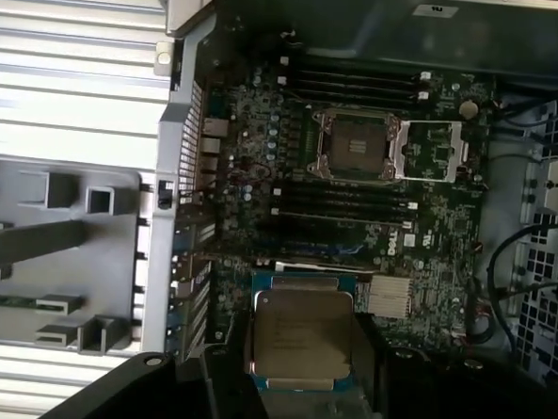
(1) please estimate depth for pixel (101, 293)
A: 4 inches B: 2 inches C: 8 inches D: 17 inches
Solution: D
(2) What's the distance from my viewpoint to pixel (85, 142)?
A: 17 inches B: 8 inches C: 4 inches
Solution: A
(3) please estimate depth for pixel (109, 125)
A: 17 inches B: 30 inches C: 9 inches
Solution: A
